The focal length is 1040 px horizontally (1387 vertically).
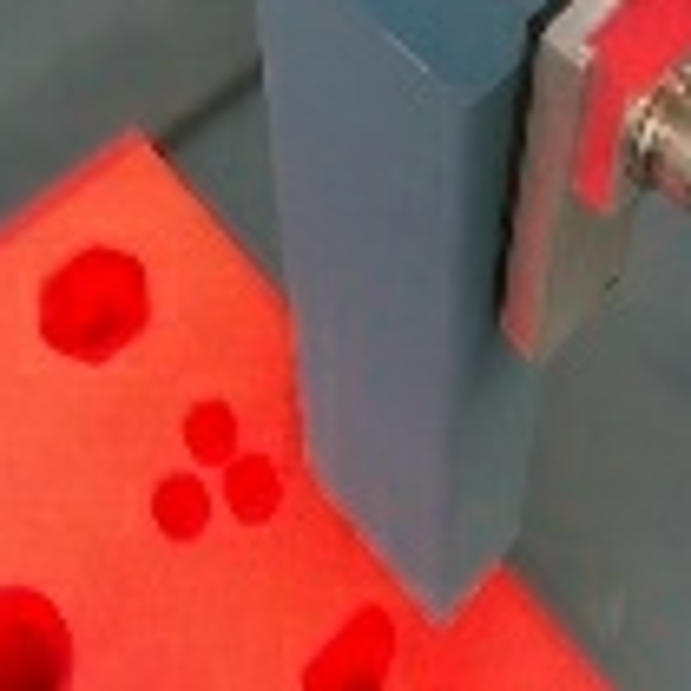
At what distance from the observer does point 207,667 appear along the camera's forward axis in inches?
10.45

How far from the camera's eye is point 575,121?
109mm

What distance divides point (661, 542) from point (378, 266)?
22.1 centimetres

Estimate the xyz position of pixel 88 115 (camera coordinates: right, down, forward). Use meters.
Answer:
(-0.102, -0.069, 0.416)

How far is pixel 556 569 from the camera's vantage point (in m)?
0.328

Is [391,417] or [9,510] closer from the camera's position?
[391,417]

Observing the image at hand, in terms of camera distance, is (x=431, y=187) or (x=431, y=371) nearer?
(x=431, y=187)

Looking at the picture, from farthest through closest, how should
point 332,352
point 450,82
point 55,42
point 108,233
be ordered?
point 55,42 → point 108,233 → point 332,352 → point 450,82

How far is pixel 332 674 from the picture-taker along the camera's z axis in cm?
27.4

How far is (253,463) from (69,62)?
179 millimetres

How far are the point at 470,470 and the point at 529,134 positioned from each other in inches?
2.15

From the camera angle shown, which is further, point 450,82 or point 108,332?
point 108,332

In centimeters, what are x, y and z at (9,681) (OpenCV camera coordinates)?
(-9.7, 7.3, 29.9)

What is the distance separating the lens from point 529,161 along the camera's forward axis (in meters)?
0.117

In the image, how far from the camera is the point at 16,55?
0.404m

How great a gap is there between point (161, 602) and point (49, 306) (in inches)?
3.88

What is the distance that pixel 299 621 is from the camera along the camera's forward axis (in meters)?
0.270

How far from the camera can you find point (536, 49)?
0.111 metres

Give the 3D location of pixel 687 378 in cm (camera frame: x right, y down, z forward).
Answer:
(12.1, 0.9, 36.1)

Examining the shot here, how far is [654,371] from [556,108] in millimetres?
268

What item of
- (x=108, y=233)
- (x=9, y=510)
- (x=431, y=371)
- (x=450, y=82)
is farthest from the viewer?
(x=108, y=233)

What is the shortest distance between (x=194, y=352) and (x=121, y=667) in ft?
0.261

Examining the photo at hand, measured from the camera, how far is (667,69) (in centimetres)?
10.5
